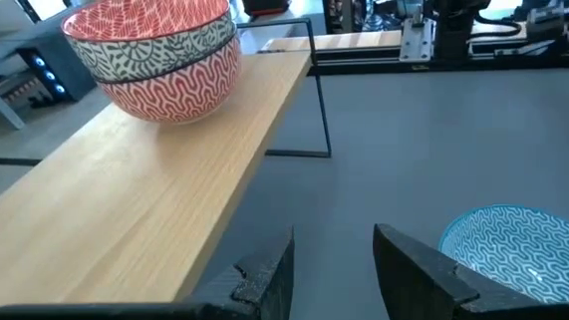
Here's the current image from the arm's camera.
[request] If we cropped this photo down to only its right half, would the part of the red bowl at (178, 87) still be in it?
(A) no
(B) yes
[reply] A
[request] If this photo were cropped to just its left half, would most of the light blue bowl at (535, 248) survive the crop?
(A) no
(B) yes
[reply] A
